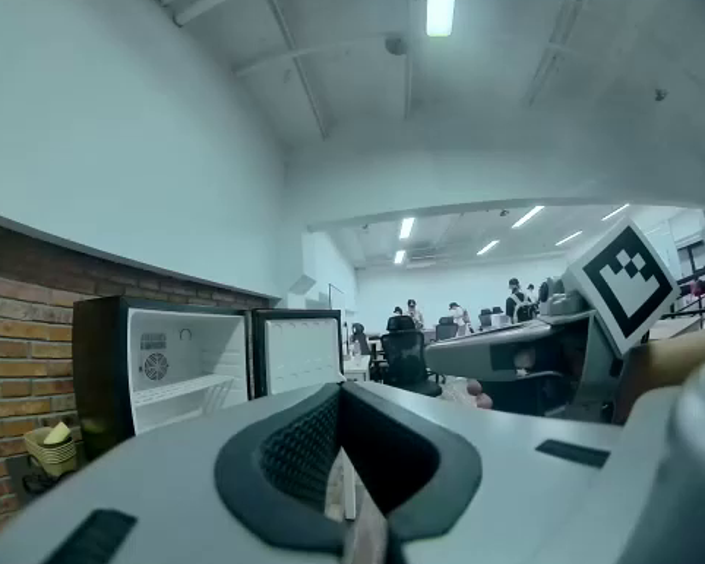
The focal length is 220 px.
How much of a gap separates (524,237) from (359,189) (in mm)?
4867

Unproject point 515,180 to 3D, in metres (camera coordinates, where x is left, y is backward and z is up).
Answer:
(-1.719, -1.933, 1.047)

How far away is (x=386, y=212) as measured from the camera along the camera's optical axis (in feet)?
6.84

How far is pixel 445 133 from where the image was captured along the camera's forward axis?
2089 mm

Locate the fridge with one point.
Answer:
[179, 360]

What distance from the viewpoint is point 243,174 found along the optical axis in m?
1.43

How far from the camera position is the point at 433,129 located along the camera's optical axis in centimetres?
211.5

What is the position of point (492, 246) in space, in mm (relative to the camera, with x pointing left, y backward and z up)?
(-3328, -4824, 840)

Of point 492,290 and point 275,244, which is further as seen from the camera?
point 492,290

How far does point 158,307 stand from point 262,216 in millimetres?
1507

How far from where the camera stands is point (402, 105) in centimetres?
206.2

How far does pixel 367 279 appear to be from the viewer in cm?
512.4

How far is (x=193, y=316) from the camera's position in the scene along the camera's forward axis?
18.47 inches

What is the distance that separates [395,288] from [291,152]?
3.61m

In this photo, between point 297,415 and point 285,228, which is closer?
point 297,415

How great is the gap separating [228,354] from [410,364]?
229.9cm

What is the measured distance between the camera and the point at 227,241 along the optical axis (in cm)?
123.5

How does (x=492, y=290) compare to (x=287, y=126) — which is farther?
(x=492, y=290)
